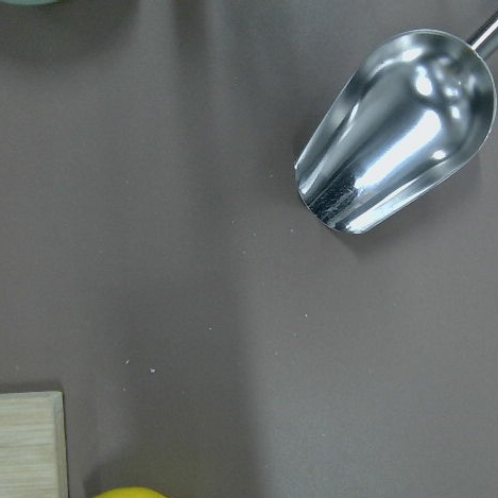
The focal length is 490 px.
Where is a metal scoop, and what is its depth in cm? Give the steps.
Location: (399, 127)
Edges: (370, 56), (478, 151)
Span in the image = sqrt((478 - 370)^2 + (151 - 56)^2) = 144 px
Real span ≈ 9.6 cm
Depth = focal length * real span / span in the image = 490 * 9.6 / 144 = 32.7 cm
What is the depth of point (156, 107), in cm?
36.6
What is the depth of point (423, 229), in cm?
36.1
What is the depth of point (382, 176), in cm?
33.9
